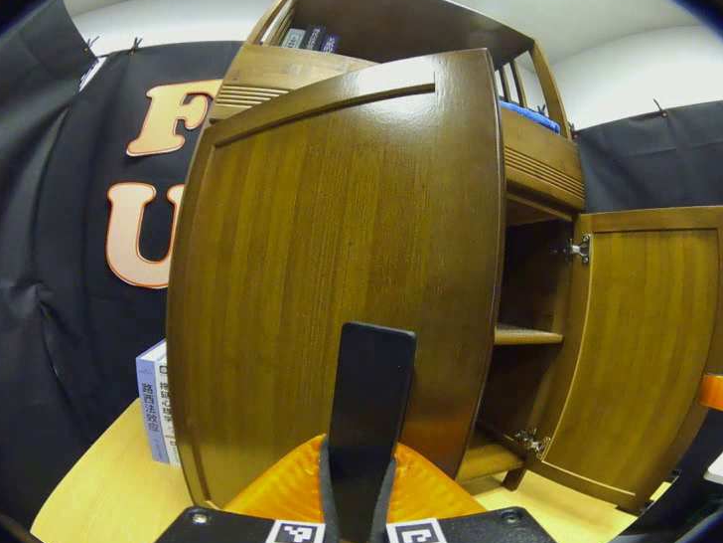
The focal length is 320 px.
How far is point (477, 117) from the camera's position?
0.436 ft

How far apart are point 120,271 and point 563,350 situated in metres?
1.06

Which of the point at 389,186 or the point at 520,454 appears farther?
the point at 520,454

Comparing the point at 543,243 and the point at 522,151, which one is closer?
the point at 522,151

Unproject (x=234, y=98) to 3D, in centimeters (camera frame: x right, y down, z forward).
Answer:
(-14.2, -22.4, 29.1)

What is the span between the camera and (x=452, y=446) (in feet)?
0.39

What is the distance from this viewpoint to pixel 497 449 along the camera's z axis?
1.719 ft

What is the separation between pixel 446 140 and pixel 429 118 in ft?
0.06

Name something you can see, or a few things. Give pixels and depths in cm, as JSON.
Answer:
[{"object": "white book", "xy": [152, 413], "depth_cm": 43.1}]

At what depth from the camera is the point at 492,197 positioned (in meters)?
0.13

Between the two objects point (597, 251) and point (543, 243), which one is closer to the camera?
point (597, 251)

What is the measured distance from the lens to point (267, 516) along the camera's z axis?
0.07m

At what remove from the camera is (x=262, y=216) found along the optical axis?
206 mm

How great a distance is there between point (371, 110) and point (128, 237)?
84.1 centimetres

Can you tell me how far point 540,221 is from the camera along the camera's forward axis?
50.4cm

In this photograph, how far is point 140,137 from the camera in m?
0.68

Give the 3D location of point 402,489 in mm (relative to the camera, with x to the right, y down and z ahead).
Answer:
(15, 85, 85)

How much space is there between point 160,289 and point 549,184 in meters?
0.94
